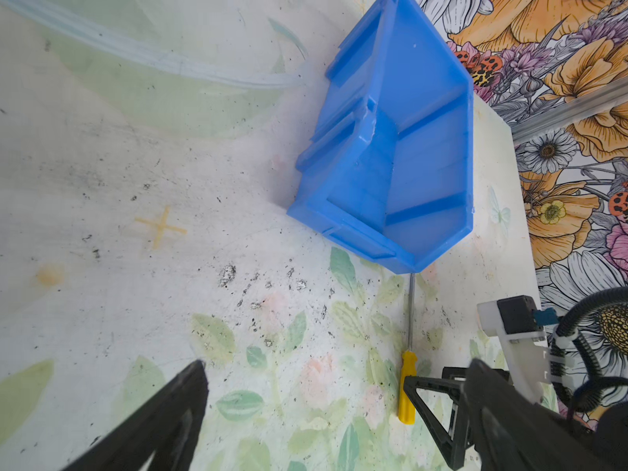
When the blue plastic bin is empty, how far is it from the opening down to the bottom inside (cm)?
11.1
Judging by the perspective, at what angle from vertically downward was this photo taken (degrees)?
34
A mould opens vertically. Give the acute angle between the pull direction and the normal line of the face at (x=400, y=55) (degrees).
86
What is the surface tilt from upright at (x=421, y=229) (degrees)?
1
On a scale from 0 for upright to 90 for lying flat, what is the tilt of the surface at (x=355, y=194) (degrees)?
90
